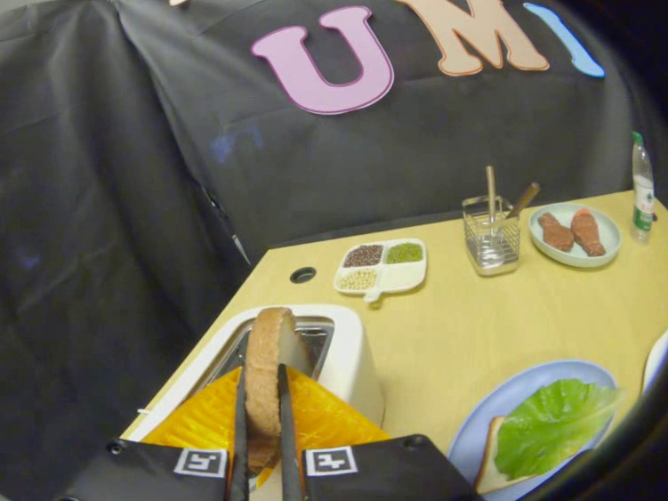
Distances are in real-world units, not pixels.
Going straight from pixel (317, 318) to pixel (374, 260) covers 0.377 m.
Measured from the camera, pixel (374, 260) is 0.560 m away.
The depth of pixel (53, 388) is 0.305 m.
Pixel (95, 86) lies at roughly 0.442 m from the camera.
